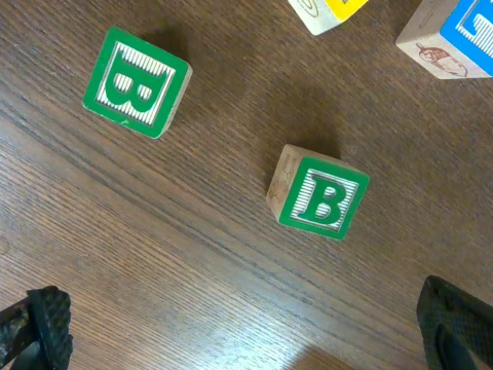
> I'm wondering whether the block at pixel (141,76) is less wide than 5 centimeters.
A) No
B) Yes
B) Yes
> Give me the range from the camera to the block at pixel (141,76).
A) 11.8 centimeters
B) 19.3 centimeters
A) 11.8 centimeters
